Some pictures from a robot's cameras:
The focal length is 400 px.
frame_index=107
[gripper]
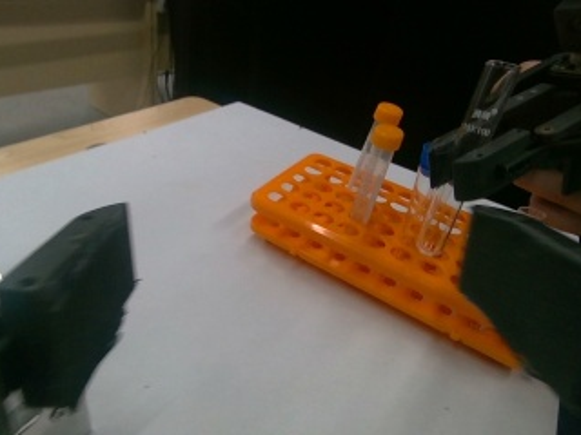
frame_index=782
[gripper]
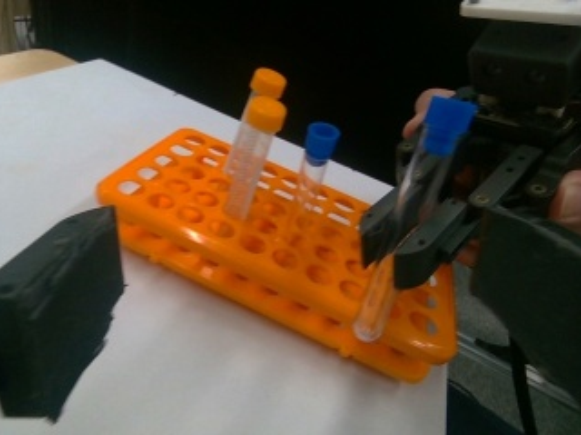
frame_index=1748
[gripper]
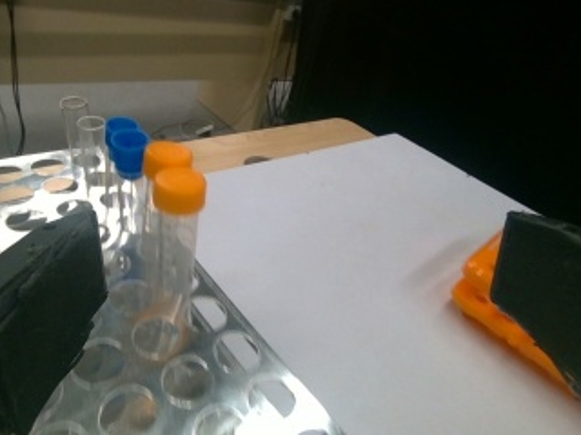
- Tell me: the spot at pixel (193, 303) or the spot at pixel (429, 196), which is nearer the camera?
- The spot at pixel (193, 303).
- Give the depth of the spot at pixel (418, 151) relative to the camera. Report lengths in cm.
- Approximately 58.6 centimetres.
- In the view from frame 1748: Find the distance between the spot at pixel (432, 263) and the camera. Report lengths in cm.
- Approximately 37.4 centimetres.
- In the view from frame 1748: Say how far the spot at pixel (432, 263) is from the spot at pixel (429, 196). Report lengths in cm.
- Approximately 13.0 centimetres.
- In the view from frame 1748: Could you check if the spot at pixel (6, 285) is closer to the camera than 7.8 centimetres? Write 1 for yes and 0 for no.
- 1
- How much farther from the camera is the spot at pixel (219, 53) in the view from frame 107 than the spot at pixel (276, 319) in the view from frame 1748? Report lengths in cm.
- 116.8 centimetres.
